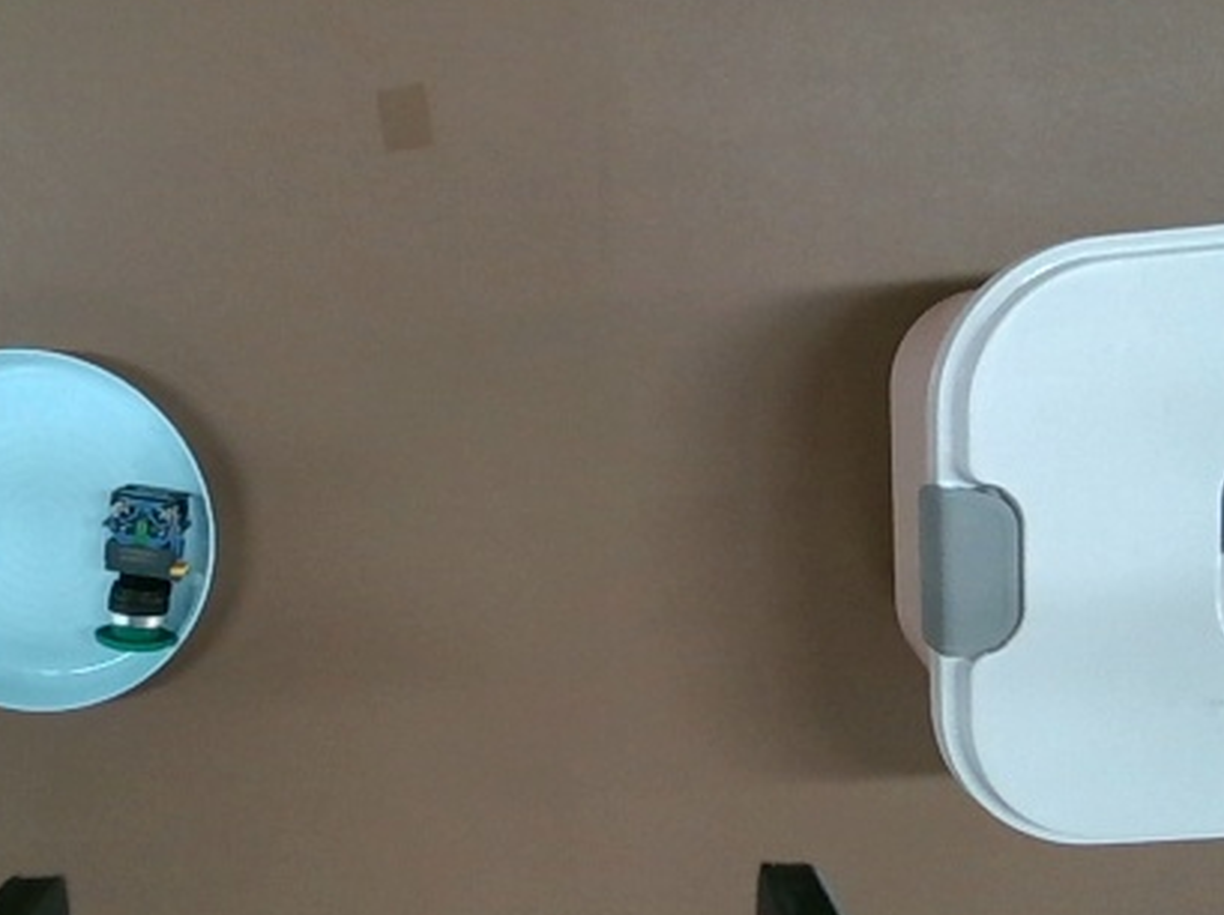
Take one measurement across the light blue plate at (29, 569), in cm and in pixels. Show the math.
Real size ≈ 18.3 cm
Edges: (29, 351), (29, 710)
Apparent size = 710 − 351 = 359 px
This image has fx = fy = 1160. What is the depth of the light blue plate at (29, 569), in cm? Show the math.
Depth = focal length × real size ÷ apparent size = 1160 × 18.3 ÷ 359 = 59.1 cm
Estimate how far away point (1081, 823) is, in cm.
45.1
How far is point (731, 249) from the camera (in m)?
0.565
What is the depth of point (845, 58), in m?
0.550
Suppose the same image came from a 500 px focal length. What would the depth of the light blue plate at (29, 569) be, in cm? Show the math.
Depth = focal length × real size ÷ apparent size = 500 × 18.3 ÷ 359 = 25.5 cm
